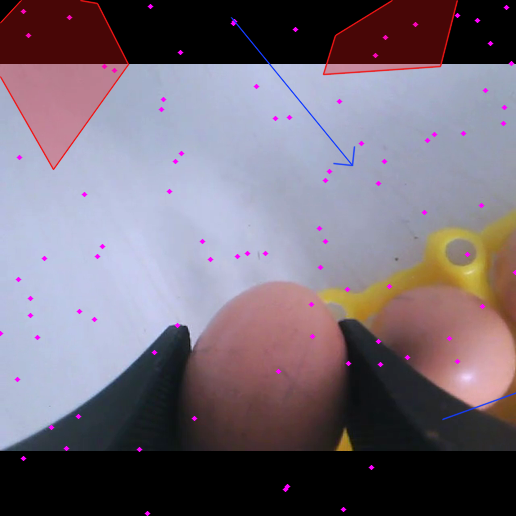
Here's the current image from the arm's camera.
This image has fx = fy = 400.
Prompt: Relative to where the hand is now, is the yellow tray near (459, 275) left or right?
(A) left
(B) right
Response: (B) right

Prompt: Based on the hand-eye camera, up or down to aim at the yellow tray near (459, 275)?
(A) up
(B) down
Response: (A) up

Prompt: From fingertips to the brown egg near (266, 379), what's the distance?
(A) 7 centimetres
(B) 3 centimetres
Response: (B) 3 centimetres

